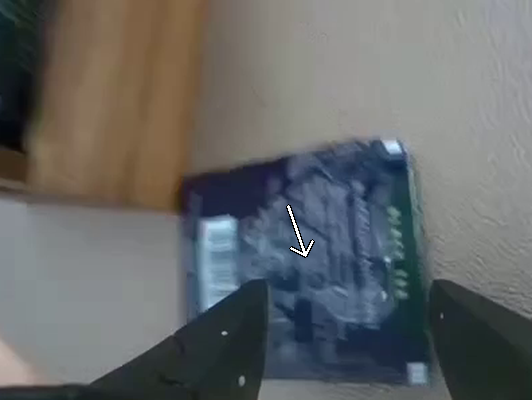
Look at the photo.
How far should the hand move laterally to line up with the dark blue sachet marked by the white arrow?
left: 1.2 centimetres
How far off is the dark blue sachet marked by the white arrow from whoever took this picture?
11.9 centimetres
